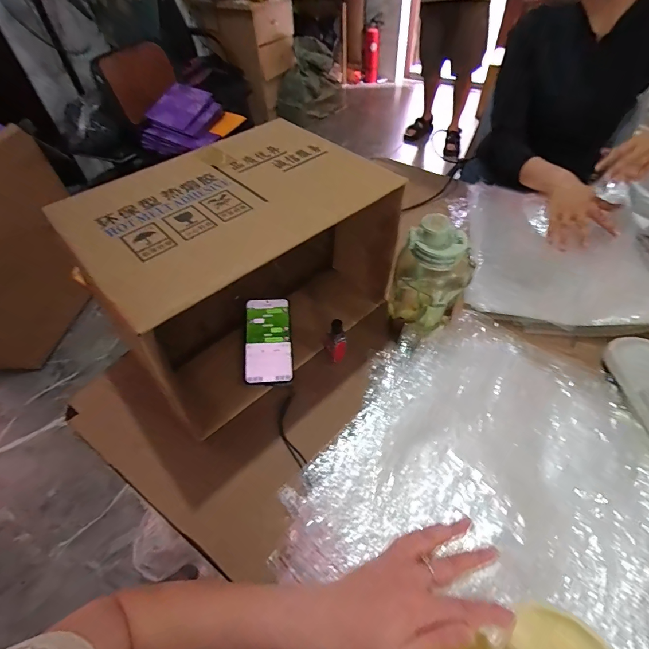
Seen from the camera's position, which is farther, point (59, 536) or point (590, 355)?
point (59, 536)

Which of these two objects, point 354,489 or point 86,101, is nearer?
point 354,489

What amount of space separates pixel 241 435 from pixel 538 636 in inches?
15.24

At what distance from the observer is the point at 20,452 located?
1.293 metres

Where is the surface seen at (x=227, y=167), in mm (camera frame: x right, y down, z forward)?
(-141, -228, 531)

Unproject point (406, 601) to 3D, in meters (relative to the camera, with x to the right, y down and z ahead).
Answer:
(0.067, 0.229, 0.301)

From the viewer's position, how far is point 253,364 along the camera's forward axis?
57.4 centimetres

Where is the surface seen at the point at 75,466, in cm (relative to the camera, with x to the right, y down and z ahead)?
(-82.1, 46.9, 120.4)

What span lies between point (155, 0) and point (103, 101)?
0.456 m

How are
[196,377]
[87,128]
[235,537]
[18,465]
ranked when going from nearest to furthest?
[235,537]
[196,377]
[18,465]
[87,128]

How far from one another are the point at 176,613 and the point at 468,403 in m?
0.406

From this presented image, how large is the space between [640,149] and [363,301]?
58.7cm

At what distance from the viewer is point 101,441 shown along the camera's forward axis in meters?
0.527

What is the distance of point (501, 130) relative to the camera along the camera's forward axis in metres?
0.936

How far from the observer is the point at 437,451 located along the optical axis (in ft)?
1.540

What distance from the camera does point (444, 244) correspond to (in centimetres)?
49.1

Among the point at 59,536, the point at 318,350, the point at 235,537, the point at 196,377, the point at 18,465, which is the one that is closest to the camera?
the point at 235,537

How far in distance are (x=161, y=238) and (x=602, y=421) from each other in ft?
1.956

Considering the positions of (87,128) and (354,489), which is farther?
(87,128)

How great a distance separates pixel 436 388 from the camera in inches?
20.32

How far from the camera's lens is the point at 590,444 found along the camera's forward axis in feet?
1.518

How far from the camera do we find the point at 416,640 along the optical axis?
0.286 m

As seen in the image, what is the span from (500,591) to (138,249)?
20.96 inches
